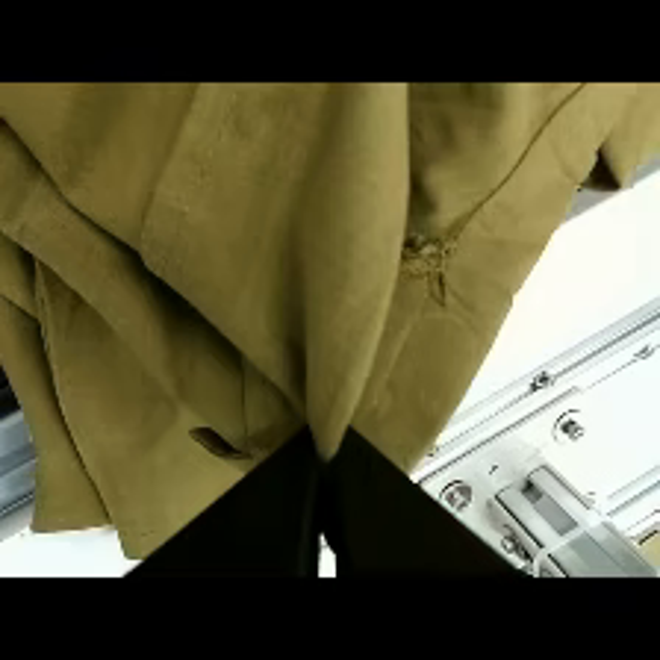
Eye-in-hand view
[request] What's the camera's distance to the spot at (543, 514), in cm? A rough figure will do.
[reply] Roughly 38 cm from the viewpoint.
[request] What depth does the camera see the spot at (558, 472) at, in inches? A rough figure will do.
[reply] Its depth is about 16 in.
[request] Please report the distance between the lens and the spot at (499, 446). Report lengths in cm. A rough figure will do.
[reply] The spot at (499, 446) sits about 39 cm away.
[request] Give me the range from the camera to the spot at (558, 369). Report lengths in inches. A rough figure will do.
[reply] It's about 15 in away.
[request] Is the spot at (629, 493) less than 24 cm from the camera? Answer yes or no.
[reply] no
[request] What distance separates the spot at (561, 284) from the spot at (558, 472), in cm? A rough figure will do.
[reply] Close to 12 cm.
